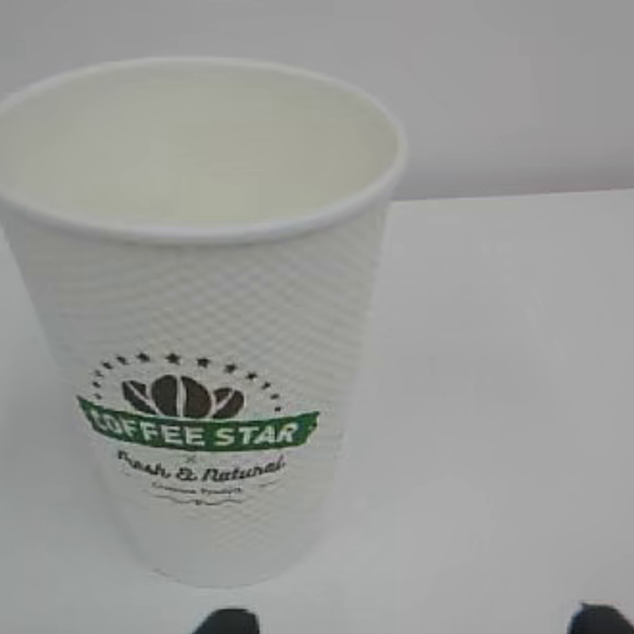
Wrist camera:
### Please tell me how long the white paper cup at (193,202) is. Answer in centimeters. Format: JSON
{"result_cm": 11.4}

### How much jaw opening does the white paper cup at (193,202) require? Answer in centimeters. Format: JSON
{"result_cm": 7.7}

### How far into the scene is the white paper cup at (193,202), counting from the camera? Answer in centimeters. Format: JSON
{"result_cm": 24.9}

